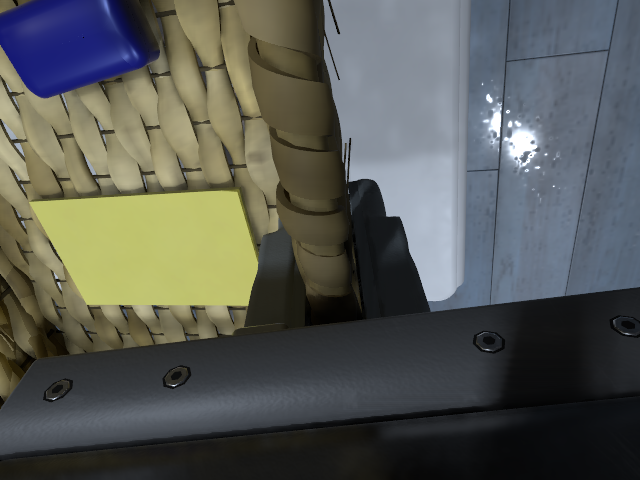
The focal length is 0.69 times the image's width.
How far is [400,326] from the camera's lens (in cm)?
7.5

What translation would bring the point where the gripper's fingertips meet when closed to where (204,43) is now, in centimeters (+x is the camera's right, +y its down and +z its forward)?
(-5.4, -7.2, 2.6)

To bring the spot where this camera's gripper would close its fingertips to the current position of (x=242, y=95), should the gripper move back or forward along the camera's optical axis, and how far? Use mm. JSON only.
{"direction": "forward", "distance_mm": 36}

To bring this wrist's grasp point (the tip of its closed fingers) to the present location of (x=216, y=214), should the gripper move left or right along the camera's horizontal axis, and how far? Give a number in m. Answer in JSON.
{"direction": "left", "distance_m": 0.058}

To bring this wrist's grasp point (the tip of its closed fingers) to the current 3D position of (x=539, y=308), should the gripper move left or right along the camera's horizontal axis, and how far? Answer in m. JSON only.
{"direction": "right", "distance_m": 0.032}

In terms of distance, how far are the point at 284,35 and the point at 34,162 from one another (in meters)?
0.23

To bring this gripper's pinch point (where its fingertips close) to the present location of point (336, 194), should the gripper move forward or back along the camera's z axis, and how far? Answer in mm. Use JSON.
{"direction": "back", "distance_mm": 83}

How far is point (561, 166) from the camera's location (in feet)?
2.47

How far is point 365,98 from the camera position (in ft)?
1.14

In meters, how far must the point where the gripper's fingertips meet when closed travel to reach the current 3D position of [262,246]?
0.04

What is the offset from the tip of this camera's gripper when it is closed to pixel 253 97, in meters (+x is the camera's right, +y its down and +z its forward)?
(-0.034, -0.052, 0.035)

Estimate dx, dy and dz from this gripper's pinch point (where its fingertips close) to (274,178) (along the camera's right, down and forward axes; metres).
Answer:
(-0.027, -0.018, 0.054)

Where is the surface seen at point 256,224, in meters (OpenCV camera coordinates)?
(-0.034, -0.008, 0.236)

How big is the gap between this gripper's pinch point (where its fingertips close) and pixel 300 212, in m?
0.08

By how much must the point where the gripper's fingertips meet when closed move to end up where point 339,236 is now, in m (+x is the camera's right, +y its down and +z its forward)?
(-0.001, 0.011, -0.079)

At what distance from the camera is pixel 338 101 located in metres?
0.35

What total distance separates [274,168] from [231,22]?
6.5 centimetres

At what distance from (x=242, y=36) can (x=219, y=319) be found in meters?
0.17

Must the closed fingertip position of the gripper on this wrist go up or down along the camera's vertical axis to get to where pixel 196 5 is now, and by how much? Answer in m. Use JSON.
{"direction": "up", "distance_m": 0.083}

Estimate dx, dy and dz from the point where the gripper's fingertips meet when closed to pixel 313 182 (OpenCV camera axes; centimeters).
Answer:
(-0.6, 0.2, -8.6)
